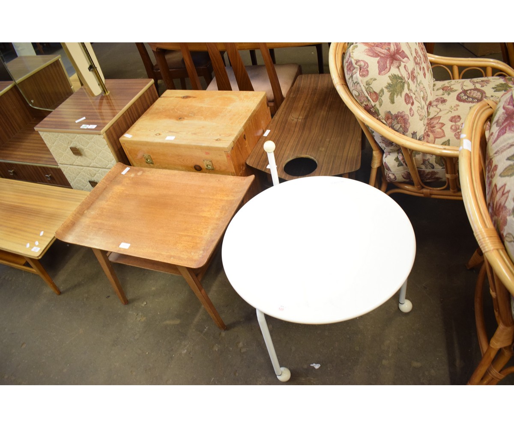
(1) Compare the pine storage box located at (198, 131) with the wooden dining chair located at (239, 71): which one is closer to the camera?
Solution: the pine storage box
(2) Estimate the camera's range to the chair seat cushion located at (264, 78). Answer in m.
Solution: 2.55 meters
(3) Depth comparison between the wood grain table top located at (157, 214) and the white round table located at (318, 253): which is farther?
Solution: the wood grain table top
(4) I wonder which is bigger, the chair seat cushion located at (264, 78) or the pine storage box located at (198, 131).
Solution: the pine storage box
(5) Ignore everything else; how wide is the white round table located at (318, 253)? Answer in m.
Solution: 0.57 meters
